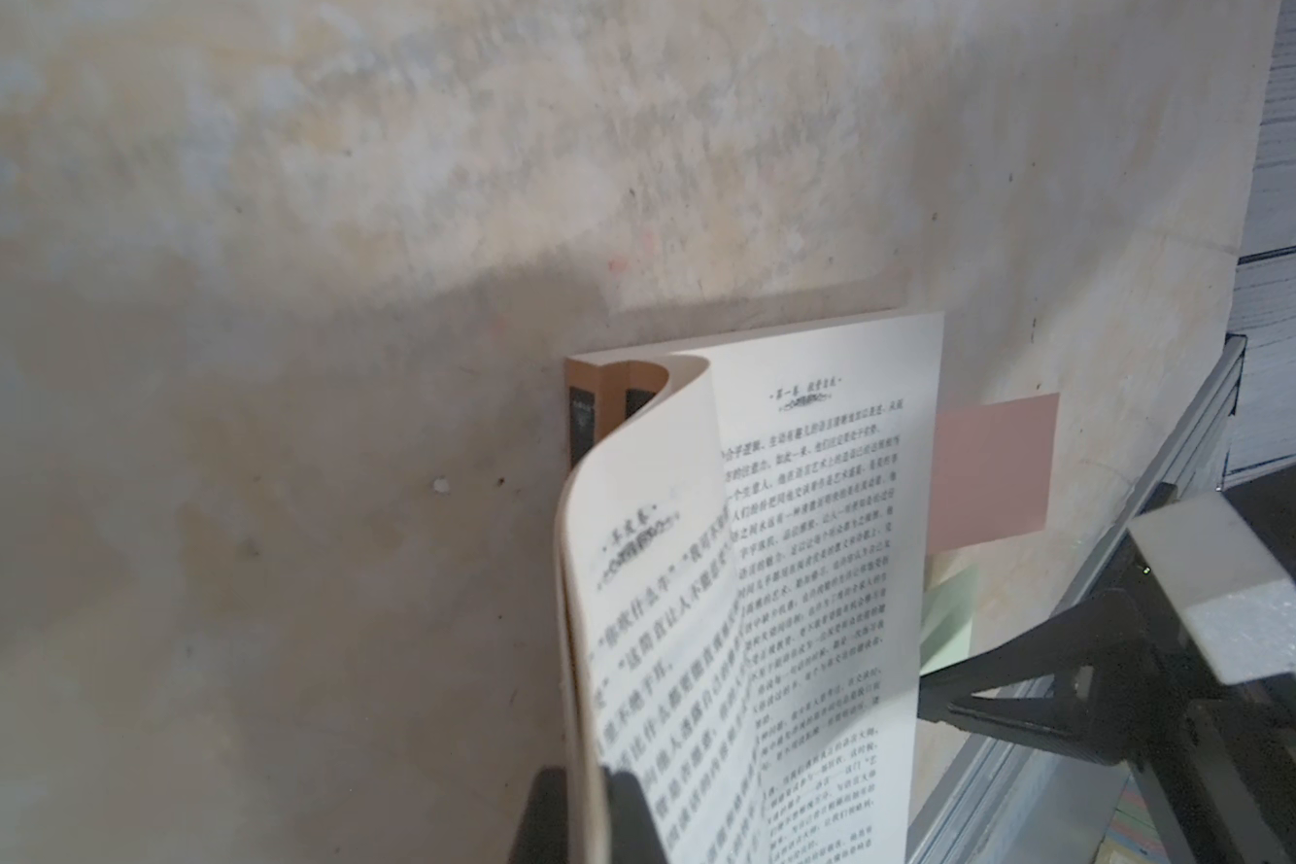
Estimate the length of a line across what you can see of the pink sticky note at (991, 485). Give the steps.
Actual size ≈ 5.0 cm
Opposite edges: (988, 541), (997, 402)
Size in the image = √((997 - 988)² + (541 - 402)²) = 139 px
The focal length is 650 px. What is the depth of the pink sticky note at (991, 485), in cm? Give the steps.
Distance = focal length × actual size / size in the image = 650 × 5.0 / 139 = 23.4 cm
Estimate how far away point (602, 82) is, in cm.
13.6
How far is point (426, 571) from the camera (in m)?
0.134
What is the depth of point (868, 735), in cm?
22.9
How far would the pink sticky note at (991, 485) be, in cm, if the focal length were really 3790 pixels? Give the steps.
Distance = focal length × actual size / size in the image = 3790 × 5.0 / 139 = 136.3 cm
